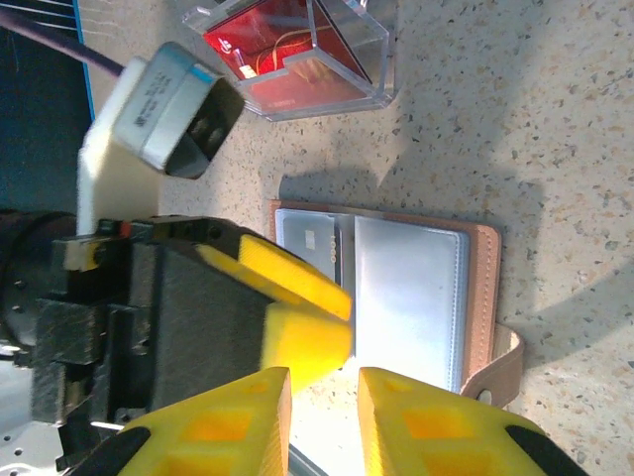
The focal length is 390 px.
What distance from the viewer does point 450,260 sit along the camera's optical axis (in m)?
0.16

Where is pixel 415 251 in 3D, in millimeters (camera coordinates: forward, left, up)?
(174, -43, -4)

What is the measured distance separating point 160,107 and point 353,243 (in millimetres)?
111

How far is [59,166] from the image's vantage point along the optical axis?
685mm

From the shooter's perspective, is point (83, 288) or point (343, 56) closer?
point (83, 288)

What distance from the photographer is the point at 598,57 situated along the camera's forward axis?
0.394 ft

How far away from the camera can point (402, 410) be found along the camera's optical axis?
0.07m

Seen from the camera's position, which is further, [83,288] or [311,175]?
[311,175]

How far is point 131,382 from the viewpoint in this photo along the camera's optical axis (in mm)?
129

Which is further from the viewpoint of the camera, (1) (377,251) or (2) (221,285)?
(1) (377,251)

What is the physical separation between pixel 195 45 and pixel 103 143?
23.0cm

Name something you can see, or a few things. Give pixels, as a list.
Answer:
- clear plastic box (337, 45)

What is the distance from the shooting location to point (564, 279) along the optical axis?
0.452ft

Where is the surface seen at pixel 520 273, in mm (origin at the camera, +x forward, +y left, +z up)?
(149, -78, -12)

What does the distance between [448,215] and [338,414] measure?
156 mm

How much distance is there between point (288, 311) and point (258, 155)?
0.597ft

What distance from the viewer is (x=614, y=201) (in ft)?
0.40

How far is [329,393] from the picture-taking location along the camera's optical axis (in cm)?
25.6
